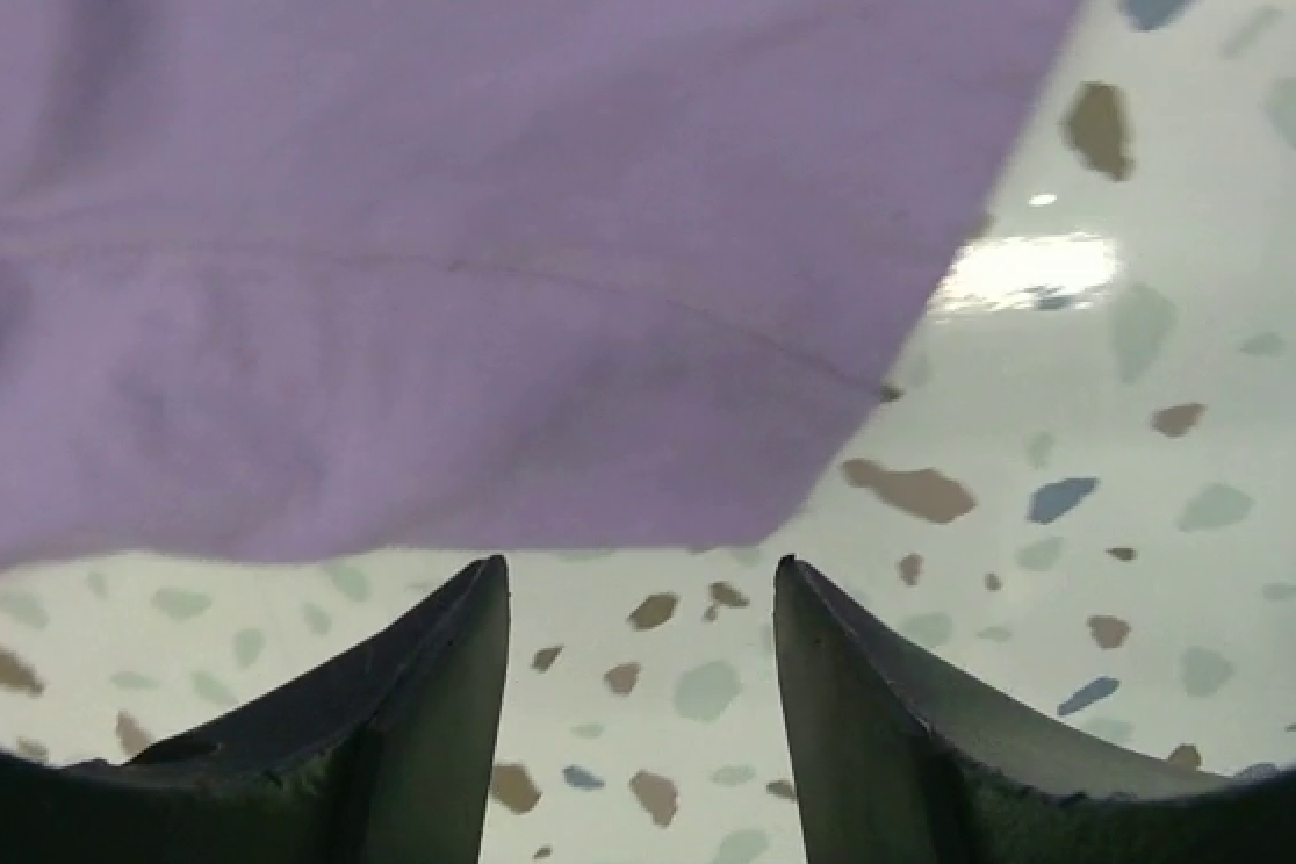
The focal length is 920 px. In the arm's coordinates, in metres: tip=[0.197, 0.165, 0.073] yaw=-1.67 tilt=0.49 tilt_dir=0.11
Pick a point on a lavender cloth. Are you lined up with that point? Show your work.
Lavender cloth: pixel (328, 228)
Going straight down, the gripper lands at: (674, 443)
Offset right in the image ≈ -0.074 m
Offset up in the image ≈ 0.048 m
Image right, in the arm's axes = (cos(yaw), sin(yaw)) = (cos(-1.67), sin(-1.67)) = (-0.099, -0.995)
Image up, in the arm's axes = (-sin(yaw), cos(yaw)) = (0.995, -0.099)
Move = offset right × image right + offset up × image up = -0.074 × (-0.099, -0.995) + 0.048 × (0.995, -0.099) = (0.055, 0.069) m
Target = tip + move = (0.197, 0.165) + (0.055, 0.069) = (0.252, 0.234) m
Distance to move = √(0.055² + 0.069²) = 0.088 m
Lined up (within 0.02 m)? 0.088 ≥ 0.02, so no
